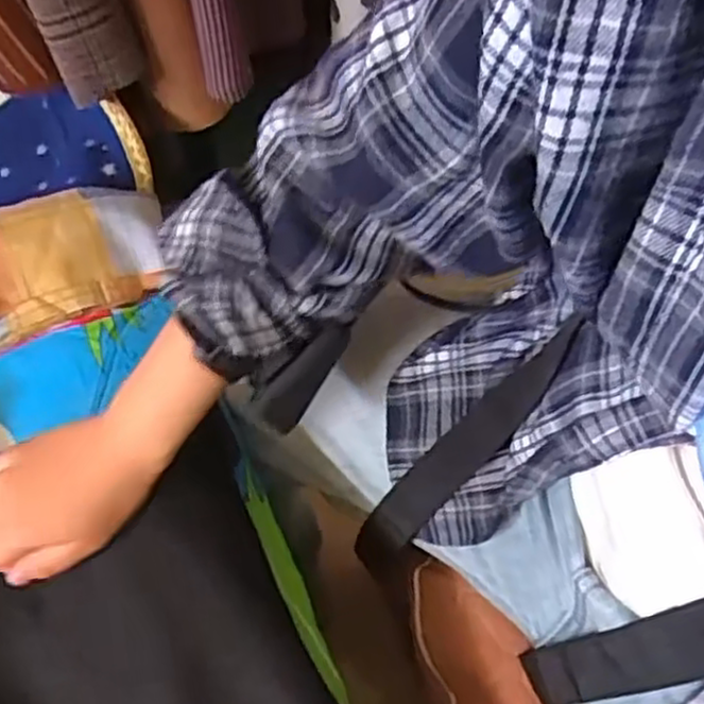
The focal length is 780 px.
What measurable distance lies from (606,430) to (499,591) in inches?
6.50

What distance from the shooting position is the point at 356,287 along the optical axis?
0.399 meters

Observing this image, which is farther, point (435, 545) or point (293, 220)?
point (435, 545)

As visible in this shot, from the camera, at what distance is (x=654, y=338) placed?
0.288 meters

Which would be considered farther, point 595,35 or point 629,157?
point 629,157

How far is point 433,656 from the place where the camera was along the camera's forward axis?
544 mm

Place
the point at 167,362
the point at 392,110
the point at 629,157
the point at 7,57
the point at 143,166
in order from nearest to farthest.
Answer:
the point at 629,157 → the point at 392,110 → the point at 167,362 → the point at 7,57 → the point at 143,166

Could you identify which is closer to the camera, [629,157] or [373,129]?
[629,157]

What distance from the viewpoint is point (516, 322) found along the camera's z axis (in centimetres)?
47.5

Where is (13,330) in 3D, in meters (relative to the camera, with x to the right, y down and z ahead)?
(-0.249, -0.016, 0.559)

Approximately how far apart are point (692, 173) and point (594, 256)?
0.067 m

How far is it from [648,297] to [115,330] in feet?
1.284

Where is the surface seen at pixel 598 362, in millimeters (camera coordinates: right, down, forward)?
(121, 6, 393)

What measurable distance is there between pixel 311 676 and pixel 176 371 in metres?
0.194

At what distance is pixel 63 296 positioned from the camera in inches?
22.37

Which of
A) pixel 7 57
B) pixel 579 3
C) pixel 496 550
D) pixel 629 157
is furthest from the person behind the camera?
pixel 7 57

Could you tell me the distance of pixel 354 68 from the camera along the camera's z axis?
33.4 cm

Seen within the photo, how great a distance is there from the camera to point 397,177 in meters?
0.330

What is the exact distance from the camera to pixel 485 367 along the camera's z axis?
0.491 meters

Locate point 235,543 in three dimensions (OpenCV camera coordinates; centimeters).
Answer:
(-7.1, 11.6, 46.4)

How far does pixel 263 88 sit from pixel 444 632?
0.694 m

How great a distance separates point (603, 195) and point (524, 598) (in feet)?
0.930

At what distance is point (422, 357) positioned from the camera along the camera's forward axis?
1.629 feet
